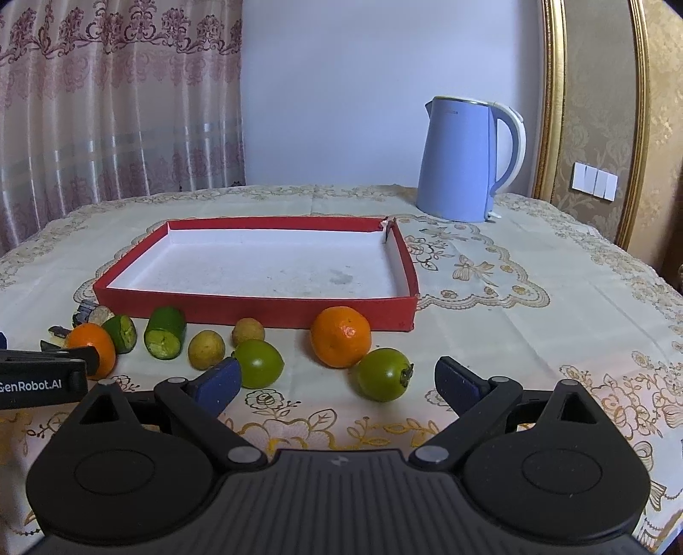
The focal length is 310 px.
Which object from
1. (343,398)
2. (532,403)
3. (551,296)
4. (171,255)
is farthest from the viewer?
(171,255)

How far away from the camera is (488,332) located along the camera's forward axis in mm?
265

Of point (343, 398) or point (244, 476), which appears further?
point (343, 398)

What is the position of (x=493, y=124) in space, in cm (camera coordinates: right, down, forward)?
(27.2, -28.1, 46.6)

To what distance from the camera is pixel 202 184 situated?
4.024 feet

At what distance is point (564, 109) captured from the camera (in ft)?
2.232

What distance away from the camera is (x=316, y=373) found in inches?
8.77

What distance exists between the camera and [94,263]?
1.196ft

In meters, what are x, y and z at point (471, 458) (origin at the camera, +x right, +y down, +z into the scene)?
(0.026, 0.034, 0.052)

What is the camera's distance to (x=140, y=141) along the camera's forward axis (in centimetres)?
85.2

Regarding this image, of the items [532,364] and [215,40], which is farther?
[215,40]

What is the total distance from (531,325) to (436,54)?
1030 mm

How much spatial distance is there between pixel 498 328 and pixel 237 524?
285 millimetres

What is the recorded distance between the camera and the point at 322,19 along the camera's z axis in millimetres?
923

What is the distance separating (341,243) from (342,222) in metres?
0.027

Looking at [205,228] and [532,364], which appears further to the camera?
[205,228]

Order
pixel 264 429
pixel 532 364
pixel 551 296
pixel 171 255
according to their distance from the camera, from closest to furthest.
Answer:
pixel 264 429
pixel 532 364
pixel 551 296
pixel 171 255

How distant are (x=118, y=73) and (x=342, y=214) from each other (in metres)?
0.964

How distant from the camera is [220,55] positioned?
1046 mm

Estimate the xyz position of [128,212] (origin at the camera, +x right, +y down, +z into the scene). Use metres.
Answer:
(-0.449, -0.153, 0.563)

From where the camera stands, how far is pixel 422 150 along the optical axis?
1058mm

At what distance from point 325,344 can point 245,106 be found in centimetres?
135.2

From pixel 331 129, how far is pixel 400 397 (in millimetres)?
1162
